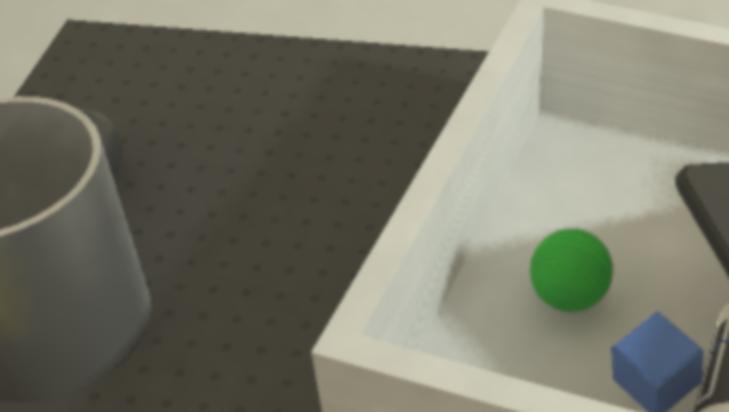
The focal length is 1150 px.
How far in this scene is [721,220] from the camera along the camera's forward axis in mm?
470

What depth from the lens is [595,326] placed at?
1.763 feet

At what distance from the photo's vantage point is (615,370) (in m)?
0.47

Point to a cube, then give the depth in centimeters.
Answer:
(657, 364), 45.1 centimeters

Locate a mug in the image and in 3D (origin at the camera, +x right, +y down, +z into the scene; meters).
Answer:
(33, 276), at (-0.131, 0.027, 0.492)

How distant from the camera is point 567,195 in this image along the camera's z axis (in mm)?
600

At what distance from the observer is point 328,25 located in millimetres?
2293

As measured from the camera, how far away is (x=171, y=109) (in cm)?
68.2

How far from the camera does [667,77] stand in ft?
1.96
